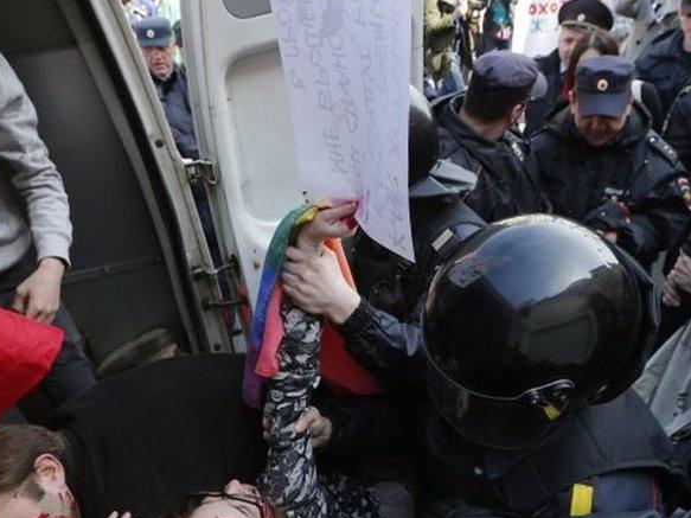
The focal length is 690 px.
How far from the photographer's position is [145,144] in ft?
7.63

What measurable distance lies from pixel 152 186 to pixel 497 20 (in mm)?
7358

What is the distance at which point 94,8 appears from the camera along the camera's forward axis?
202 cm

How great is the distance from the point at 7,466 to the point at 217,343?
1.12 metres

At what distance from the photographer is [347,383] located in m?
1.81

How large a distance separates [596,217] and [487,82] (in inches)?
33.4

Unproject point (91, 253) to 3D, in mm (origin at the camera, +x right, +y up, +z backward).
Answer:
(-978, 23, -2607)

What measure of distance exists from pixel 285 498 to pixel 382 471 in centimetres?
35

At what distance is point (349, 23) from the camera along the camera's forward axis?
111 cm

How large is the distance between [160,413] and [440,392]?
847 mm

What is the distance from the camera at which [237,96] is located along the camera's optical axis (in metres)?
2.29

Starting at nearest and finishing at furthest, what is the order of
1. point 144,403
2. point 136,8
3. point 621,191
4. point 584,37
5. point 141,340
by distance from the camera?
1. point 144,403
2. point 141,340
3. point 621,191
4. point 584,37
5. point 136,8

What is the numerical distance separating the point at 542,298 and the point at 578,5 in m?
4.75

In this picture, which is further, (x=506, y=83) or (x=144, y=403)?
(x=506, y=83)

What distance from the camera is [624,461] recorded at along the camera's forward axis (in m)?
1.36

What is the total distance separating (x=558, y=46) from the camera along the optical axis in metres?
5.11

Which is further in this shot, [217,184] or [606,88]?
[606,88]

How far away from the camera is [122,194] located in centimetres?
254

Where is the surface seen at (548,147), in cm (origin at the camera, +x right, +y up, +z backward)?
(103, 57, -354)

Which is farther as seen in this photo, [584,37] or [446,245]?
[584,37]

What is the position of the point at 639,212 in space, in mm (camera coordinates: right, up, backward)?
(1404, 221, -3330)

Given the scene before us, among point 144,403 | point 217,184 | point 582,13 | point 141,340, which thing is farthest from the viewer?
point 582,13

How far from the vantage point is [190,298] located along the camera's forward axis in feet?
8.69
